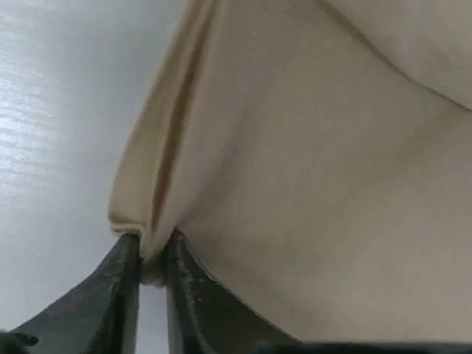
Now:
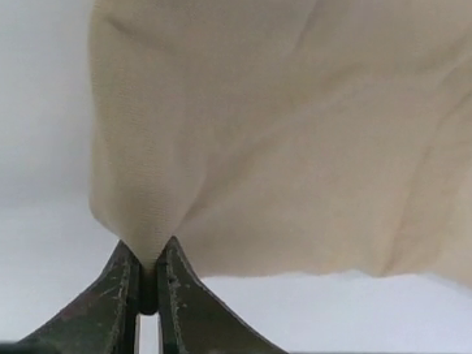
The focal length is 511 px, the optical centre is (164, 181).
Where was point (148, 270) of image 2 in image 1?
on the gripper
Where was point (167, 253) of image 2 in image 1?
on the gripper
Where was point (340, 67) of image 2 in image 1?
out of view
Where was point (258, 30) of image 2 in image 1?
out of view
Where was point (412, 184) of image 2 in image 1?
out of view
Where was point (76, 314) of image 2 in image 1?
on the gripper
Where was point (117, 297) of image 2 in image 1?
on the gripper
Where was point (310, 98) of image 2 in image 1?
out of view
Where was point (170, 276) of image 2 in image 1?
on the gripper
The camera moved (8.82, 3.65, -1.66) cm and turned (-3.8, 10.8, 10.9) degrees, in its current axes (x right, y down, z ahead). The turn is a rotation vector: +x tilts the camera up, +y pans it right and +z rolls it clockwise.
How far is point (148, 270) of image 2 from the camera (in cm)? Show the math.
Same point in image 1: it moves with the camera, so can't triangulate
Depth ≈ 11.9 cm
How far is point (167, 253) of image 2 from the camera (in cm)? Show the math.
Same point in image 1: it moves with the camera, so can't triangulate
Depth ≈ 12.7 cm
